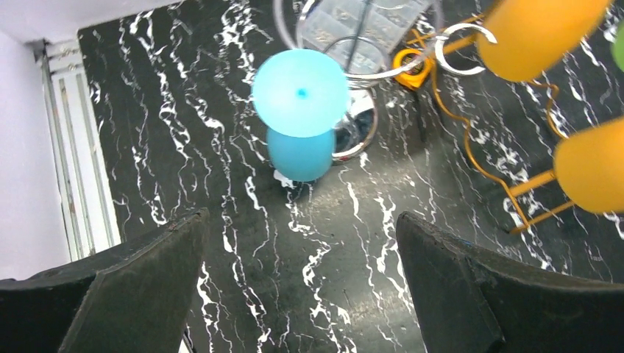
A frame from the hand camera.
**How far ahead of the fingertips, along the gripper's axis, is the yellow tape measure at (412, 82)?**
353 millimetres

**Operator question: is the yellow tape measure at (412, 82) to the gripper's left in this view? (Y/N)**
N

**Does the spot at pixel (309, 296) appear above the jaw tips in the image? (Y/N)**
N

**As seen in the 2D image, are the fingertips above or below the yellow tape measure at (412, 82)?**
below

